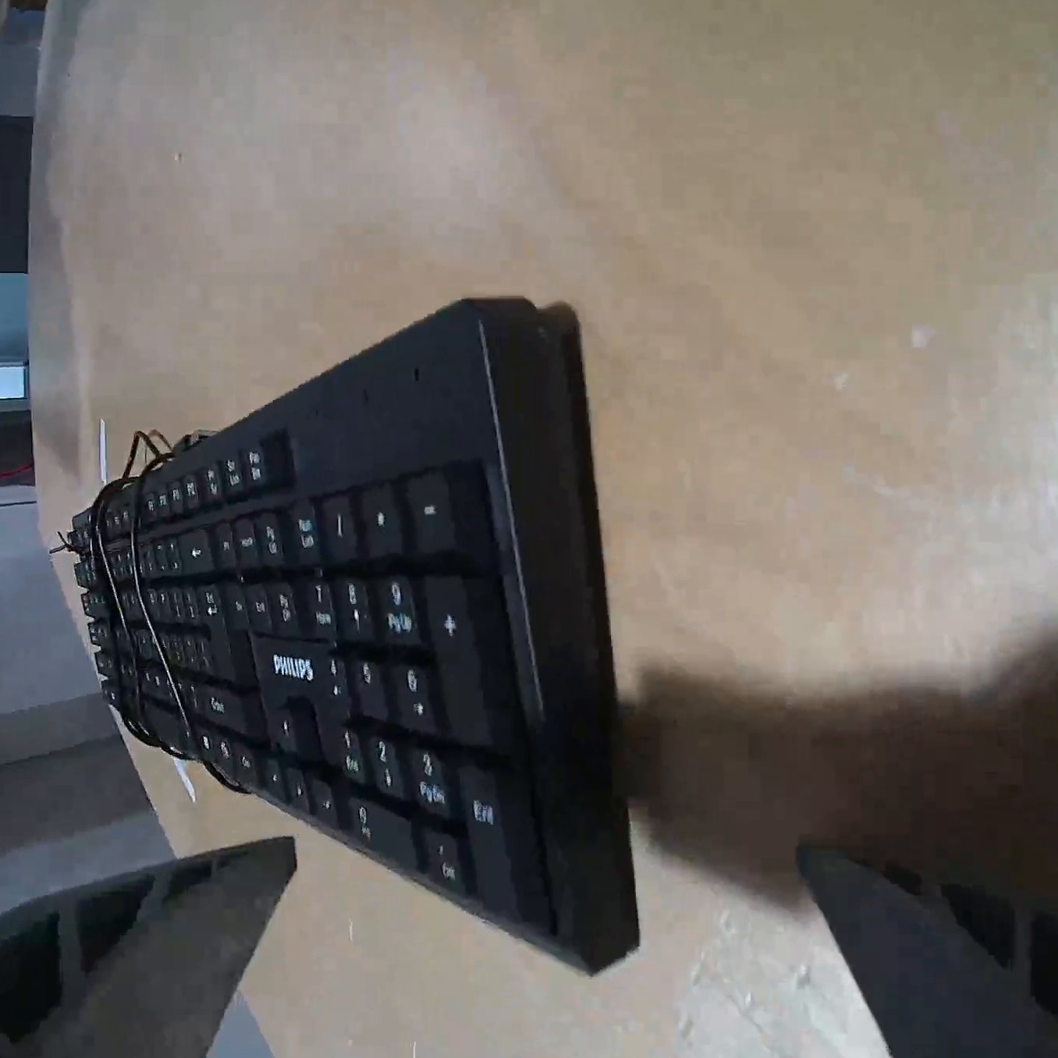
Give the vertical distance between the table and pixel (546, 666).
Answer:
0.016 meters
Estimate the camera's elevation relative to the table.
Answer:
0.105 meters
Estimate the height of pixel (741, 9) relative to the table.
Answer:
0.000 meters
